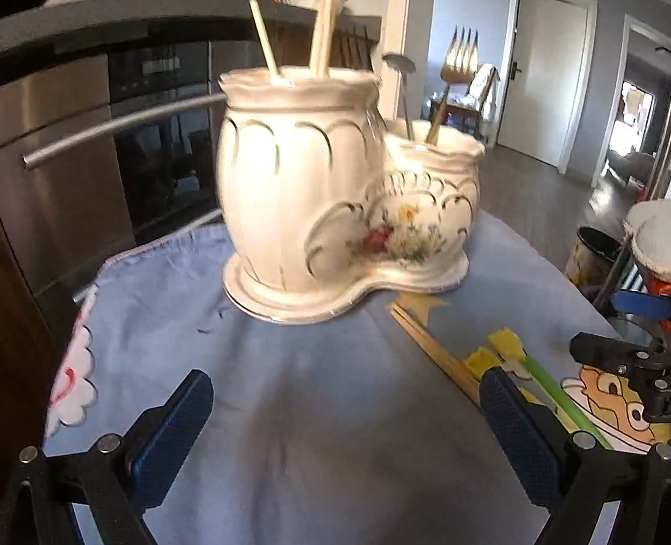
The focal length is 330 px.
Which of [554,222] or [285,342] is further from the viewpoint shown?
[554,222]

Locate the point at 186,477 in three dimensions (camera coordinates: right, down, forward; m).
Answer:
(-0.071, 0.095, 0.122)

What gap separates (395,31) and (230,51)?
1.962ft

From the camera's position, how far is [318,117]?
137 mm

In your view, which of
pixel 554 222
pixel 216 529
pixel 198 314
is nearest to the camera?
pixel 216 529

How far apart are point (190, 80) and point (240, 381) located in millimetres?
503

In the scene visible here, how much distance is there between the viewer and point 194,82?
45.5 cm

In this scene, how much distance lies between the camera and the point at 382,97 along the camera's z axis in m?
0.95

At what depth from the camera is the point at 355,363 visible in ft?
0.63

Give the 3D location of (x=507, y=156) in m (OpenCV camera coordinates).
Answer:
(1.735, -1.193, 2.901)

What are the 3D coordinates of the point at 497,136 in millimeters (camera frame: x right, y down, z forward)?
(1772, -1518, 3120)

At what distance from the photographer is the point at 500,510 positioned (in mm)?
116

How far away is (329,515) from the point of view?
0.390 ft

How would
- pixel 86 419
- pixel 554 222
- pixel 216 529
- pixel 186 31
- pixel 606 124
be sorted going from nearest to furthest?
pixel 216 529 < pixel 86 419 < pixel 186 31 < pixel 554 222 < pixel 606 124

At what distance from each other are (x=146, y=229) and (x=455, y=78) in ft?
1.65

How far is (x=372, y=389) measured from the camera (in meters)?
0.18

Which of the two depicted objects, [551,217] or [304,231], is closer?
[304,231]

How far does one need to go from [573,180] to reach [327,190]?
3.69 m

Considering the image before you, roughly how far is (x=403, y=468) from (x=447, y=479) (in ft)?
0.08

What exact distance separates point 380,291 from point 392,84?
2.977 feet

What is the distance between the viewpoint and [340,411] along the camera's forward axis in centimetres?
16.6

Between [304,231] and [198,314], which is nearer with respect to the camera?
[304,231]

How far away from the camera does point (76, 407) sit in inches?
5.39
